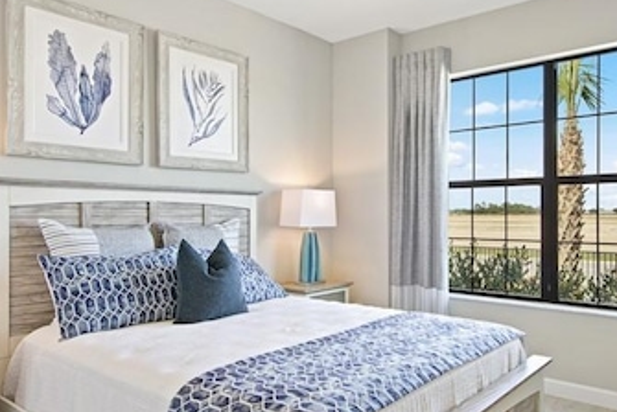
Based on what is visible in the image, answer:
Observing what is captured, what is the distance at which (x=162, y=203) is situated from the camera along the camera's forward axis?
3441 mm

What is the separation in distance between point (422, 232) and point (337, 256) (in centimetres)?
91

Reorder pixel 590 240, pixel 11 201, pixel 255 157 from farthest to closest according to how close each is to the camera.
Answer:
1. pixel 255 157
2. pixel 590 240
3. pixel 11 201

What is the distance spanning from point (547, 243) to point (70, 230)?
3077mm

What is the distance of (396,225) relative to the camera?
14.0 feet

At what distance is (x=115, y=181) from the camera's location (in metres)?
3.30

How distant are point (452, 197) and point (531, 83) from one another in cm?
108

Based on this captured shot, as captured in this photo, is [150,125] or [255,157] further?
[255,157]

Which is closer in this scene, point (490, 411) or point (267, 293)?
point (490, 411)

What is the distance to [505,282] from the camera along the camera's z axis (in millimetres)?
3908

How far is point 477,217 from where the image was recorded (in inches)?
161

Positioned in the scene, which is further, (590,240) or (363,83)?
(363,83)

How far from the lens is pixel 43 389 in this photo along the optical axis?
94.5 inches

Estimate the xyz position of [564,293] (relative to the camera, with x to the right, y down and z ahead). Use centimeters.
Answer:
(187, 64, 359)

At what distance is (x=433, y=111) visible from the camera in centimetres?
407

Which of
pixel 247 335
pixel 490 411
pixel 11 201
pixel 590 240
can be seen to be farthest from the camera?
pixel 590 240

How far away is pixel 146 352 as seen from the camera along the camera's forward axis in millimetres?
2155

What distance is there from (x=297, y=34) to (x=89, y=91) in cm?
189

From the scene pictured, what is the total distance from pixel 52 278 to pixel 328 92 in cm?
289

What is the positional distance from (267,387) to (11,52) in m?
2.28

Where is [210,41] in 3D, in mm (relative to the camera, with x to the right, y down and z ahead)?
(-658, -1154, 3814)

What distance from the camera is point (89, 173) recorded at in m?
3.20

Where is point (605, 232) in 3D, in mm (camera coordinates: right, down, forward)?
(2077, 186, 3429)
